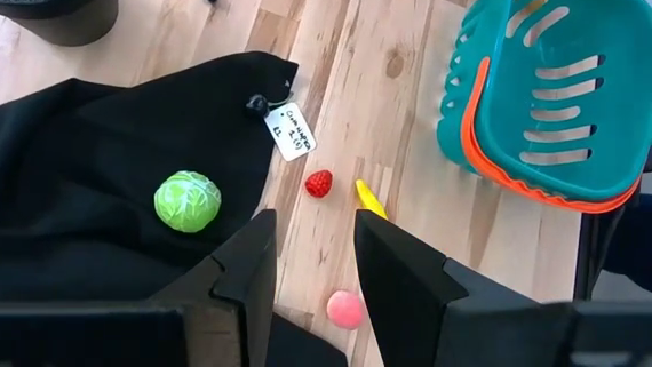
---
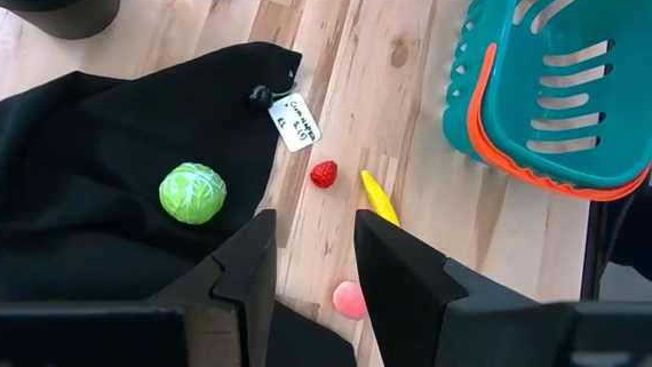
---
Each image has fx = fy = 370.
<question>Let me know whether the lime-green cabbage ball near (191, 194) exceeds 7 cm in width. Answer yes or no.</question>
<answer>no</answer>
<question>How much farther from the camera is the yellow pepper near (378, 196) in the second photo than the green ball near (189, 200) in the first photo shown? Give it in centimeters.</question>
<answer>6.2 cm</answer>
